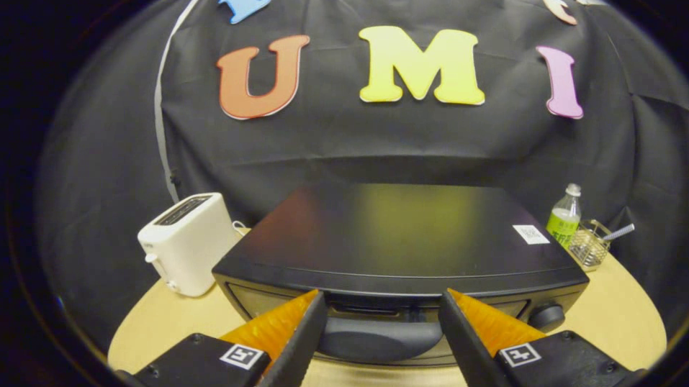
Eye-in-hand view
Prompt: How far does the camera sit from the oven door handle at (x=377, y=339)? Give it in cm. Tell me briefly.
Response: It's 11.4 cm away.

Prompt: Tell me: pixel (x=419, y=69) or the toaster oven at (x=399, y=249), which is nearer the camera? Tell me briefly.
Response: the toaster oven at (x=399, y=249)

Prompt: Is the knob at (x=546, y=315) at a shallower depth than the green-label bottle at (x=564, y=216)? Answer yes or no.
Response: yes

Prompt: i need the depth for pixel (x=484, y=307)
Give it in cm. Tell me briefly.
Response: About 9.6 cm.

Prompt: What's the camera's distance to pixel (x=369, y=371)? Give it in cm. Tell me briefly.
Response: Looks like 20.4 cm.

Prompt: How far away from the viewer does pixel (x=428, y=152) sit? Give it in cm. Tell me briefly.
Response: It's 57.5 cm away.

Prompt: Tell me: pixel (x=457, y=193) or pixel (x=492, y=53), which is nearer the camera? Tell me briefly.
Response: It's pixel (x=457, y=193).

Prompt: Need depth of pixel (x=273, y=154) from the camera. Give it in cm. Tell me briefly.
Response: 64.1 cm.

